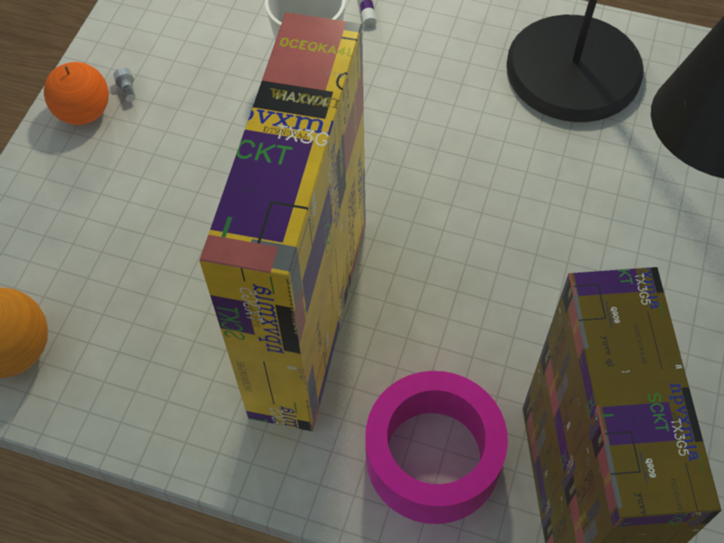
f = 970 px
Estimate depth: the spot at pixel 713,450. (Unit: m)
It's 0.787m away.
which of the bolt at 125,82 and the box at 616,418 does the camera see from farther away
The bolt, it's more distant.
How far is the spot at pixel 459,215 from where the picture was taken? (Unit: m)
That's 0.905m.
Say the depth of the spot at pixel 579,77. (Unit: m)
I'd estimate 0.964m.
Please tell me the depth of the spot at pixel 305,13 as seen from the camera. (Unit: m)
It's 0.963m away.
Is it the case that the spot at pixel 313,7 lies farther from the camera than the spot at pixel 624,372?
Yes
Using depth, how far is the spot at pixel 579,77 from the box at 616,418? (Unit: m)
It's about 0.493m.
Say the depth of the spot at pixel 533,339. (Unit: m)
Estimated at 0.839m.
